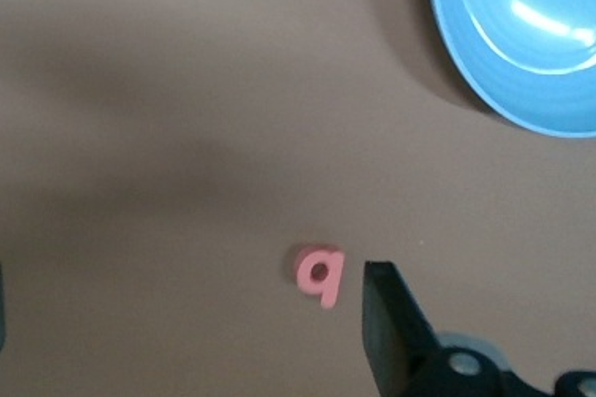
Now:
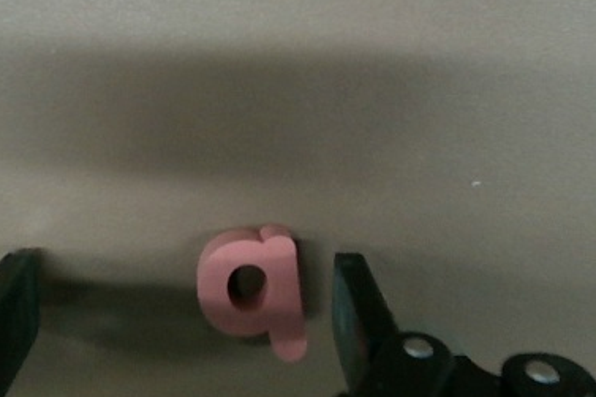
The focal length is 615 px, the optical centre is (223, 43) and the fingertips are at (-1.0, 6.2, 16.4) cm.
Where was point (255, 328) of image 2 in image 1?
[317, 291]
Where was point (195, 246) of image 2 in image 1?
[294, 249]
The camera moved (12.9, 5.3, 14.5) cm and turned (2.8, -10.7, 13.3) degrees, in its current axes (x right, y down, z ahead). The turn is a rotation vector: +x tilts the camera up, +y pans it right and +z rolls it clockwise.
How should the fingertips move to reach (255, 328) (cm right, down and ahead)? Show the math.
Match in image 1: (317, 291)
Lens distortion: small
Without the rotation = (317, 291) rotated by (-2.8, 10.7, -13.3) degrees = (506, 297)
Shift in x = 506 - 255 = 251 px
Pixels from centre = 506 - 223 = 283 px
Depth = (focal length * move right - pixels from centre * move ahead) / shift = (615 * 12.9 - 283 * 14.5) / 251 = (7933.5 - 4103.5) / 251 = 3830 / 251 = 15.3 cm
Right of the camera = (x - centre x) * depth / focal length = (255 - 223) * 15.3 / 615 = 0.8 cm
Down from the camera = (y - centre y) * depth / focal length = (328 - 43) * 15.3 / 615 = 7.1 cm
From the fingertips = (right, down, depth) - fingertips = (0.8, 7.1, 15.3) - (-1.0, 6.2, 16.4) = (1.8, 0.9, -1.1) cm
If I closed now, would that point be between the fingertips? yes
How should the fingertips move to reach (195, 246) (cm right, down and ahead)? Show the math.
Match in image 1: (294, 249)
Lens distortion: small
Without the rotation = (294, 249) rotated by (-2.8, 10.7, -13.3) degrees = (469, 256)
Shift in x = 469 - 195 = 274 px
Pixels from centre = 469 - 223 = 246 px
Depth = (focal length * move right - pixels from centre * move ahead) / shift = (615 * 12.9 - 246 * 14.5) / 274 = (7933.5 - 3567) / 274 = 4366.5 / 274 = 15.9 cm
Right of the camera = (x - centre x) * depth / focal length = (195 - 223) * 15.9 / 615 = -0.7 cm
Down from the camera = (y - centre y) * depth / focal length = (246 - 43) * 15.9 / 615 = 5.2 cm
From the fingertips = (right, down, depth) - fingertips = (-0.7, 5.2, 15.9) - (-1.0, 6.2, 16.4) = (0.3, -1.0, -0.5) cm
If I closed now, would that point be between the fingertips? yes
